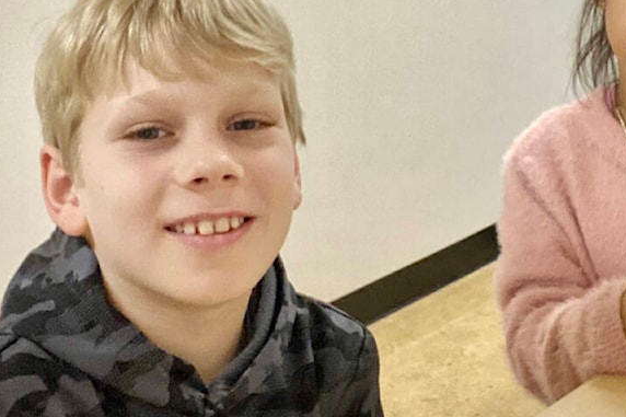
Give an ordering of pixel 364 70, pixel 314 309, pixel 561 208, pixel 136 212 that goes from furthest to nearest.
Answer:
1. pixel 364 70
2. pixel 561 208
3. pixel 314 309
4. pixel 136 212

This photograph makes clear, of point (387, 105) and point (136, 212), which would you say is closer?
point (136, 212)

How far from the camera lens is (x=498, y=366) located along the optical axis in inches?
94.8

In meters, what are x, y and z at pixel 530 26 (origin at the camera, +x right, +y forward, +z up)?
(0.56, 2.84, 0.47)

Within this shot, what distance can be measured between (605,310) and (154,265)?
1.47ft

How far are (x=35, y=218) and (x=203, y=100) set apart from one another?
108 cm

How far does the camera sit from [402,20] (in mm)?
2465

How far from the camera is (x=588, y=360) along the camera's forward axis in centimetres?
106

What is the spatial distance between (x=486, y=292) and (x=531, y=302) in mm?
1490

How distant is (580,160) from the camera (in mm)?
1340

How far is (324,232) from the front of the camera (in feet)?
7.87

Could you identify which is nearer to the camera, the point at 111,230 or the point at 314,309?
the point at 111,230

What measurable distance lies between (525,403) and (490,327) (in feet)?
1.17

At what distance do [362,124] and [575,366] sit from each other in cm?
136

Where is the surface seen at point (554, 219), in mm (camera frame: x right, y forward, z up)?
(289, 1329, -13)

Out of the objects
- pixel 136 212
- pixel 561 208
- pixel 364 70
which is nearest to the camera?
pixel 136 212

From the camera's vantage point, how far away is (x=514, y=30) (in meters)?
2.79

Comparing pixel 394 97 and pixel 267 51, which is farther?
pixel 394 97

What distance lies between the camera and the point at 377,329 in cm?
258

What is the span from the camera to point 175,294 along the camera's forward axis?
90 cm

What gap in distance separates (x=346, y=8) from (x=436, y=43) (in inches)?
13.2

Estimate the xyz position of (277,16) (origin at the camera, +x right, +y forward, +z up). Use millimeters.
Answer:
(-31, 983, 169)

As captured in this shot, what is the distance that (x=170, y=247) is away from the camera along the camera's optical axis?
0.88 m
